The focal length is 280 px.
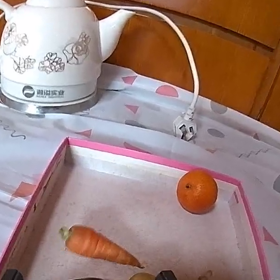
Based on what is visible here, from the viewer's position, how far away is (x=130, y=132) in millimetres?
340

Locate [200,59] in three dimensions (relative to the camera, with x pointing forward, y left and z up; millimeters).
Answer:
(475, -108, 143)

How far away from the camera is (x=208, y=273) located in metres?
0.205

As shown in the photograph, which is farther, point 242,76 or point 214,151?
point 242,76

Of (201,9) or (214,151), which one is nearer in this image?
(214,151)

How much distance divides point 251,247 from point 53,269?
16.3cm

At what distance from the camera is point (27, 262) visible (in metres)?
0.170

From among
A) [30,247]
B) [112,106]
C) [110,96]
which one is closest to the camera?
[30,247]

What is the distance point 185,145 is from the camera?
335 millimetres

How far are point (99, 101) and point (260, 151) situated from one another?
0.878 feet

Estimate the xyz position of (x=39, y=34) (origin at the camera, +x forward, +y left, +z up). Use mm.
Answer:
(321, 116, 137)

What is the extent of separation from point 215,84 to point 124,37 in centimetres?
17.7

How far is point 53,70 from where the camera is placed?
340 mm

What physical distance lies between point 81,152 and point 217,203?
0.488 feet

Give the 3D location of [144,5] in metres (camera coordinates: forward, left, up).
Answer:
(0.453, -0.016, 0.234)

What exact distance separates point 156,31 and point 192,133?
0.197 metres

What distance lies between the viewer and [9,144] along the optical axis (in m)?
0.280

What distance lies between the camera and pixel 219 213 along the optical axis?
271 millimetres

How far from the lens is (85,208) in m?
0.232

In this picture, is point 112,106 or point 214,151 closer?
point 214,151

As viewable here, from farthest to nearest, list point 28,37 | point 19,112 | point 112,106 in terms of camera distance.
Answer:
point 112,106 > point 19,112 > point 28,37

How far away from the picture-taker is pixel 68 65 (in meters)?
0.345

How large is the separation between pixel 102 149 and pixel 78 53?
14.8 centimetres
